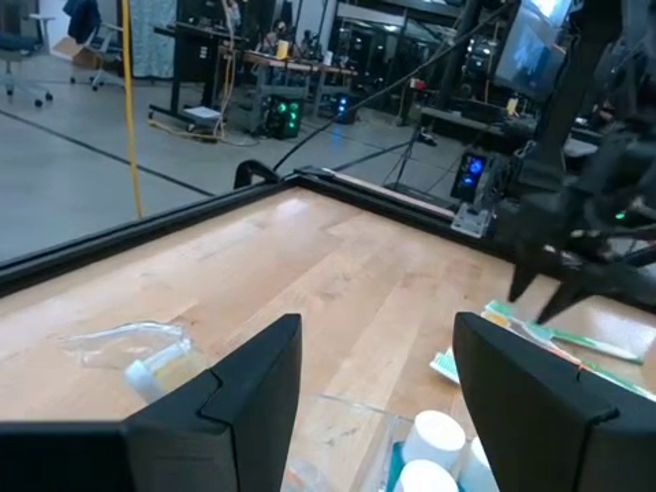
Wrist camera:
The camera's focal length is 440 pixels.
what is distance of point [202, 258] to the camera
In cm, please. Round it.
48 cm

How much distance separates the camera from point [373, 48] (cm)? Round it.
517 cm

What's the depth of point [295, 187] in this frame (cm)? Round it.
79 cm

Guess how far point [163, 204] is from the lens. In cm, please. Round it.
280 cm

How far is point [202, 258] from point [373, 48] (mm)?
5280 mm

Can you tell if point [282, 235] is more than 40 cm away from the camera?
yes

